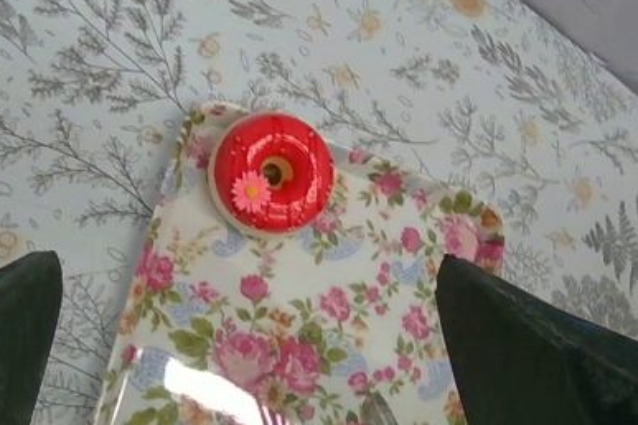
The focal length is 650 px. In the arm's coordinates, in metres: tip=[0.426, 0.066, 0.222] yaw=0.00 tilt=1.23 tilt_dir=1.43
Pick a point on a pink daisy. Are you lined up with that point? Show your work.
Pink daisy: pixel (253, 188)
Spot straight below the gripper: (118, 346)
Offset right in the image ≈ 0.058 m
Offset up in the image ≈ 0.079 m
Image right, in the arm's axes = (cos(yaw), sin(yaw)) = (cos(0.00), sin(0.00)) = (1.000, 0.000)
Image up, in the arm's axes = (-sin(yaw), cos(yaw)) = (0.000, 1.000)
Move = offset right × image right + offset up × image up = 0.058 × (1.000, 0.000) + 0.079 × (0.000, 1.000) = (0.058, 0.079) m
Target = tip + move = (0.426, 0.066) + (0.058, 0.079) = (0.484, 0.145) m
Distance to move = √(0.058² + 0.079²) = 0.098 m
Lined up (within 0.02 m)? 0.098 ≥ 0.02, so no
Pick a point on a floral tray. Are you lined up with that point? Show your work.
Floral tray: pixel (295, 323)
Spot straight below the gripper: (118, 346)
Offset right in the image ≈ 0.096 m
Offset up in the image ≈ 0.017 m
Image right, in the arm's axes = (cos(yaw), sin(yaw)) = (cos(0.00), sin(0.00)) = (1.000, 0.000)
Image up, in the arm's axes = (-sin(yaw), cos(yaw)) = (0.000, 1.000)
Move = offset right × image right + offset up × image up = 0.096 × (1.000, 0.000) + 0.017 × (0.000, 1.000) = (0.096, 0.017) m
Target = tip + move = (0.426, 0.066) + (0.096, 0.017) = (0.522, 0.083) m
Distance to move = √(0.096² + 0.017²) = 0.097 m
Lined up (within 0.02 m)? 0.097 ≥ 0.02, so no
